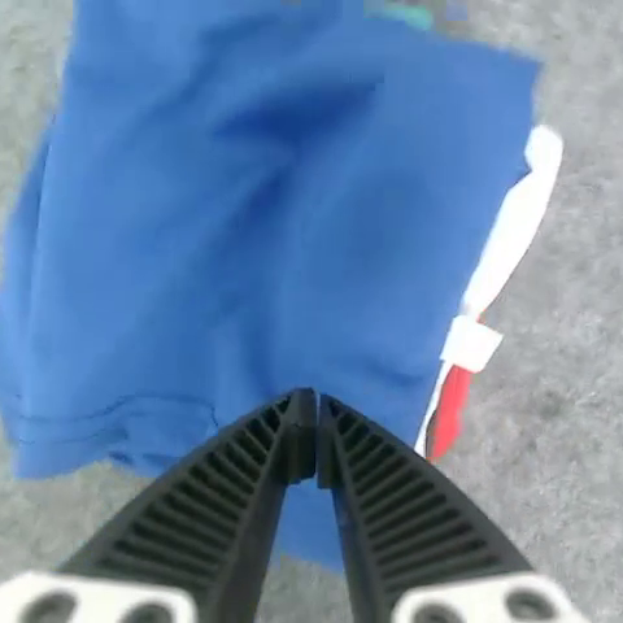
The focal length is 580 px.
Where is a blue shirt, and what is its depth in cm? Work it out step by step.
Position in the image: (265, 221)
Opposite edges: (4, 239), (523, 239)
Span in the image = 523 - 4 = 519 px
Real span ≈ 16.2 cm
Distance = focal length · real span / span in the image = 580 · 16.2 / 519 = 18.1 cm
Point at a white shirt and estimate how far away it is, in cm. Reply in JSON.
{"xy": [517, 221], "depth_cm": 18.4}
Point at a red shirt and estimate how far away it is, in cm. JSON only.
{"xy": [445, 409], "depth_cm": 21.9}
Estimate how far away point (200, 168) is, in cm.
18.2
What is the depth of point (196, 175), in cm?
18.2
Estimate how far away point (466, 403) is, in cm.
25.8
